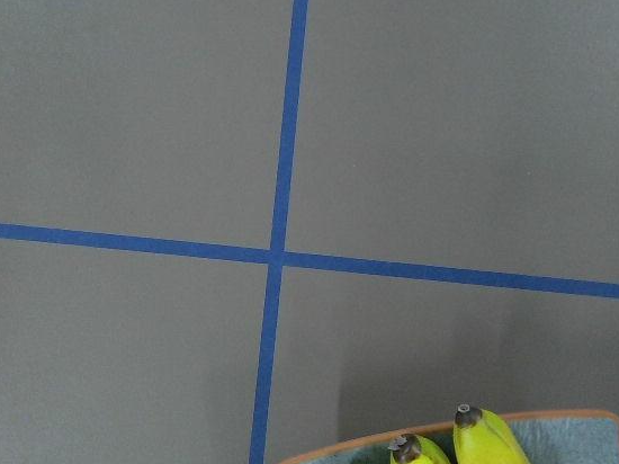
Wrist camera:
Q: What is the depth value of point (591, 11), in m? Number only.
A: 0.368
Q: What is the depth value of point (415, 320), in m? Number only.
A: 0.367
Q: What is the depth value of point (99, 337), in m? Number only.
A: 0.362
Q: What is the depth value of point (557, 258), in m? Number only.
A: 0.369
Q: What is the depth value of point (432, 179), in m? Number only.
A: 0.367
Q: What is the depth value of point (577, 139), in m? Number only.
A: 0.369
